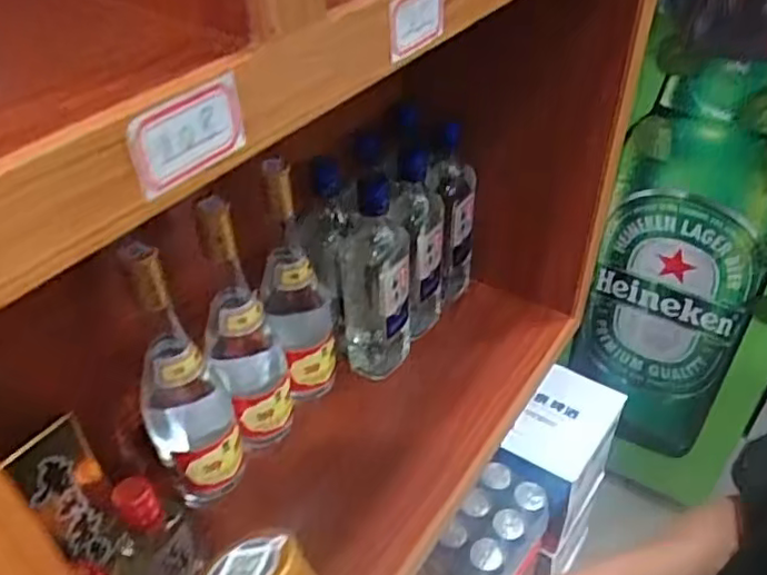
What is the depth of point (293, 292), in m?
0.65
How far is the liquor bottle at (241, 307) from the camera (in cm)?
63.8
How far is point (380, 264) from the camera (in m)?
0.70
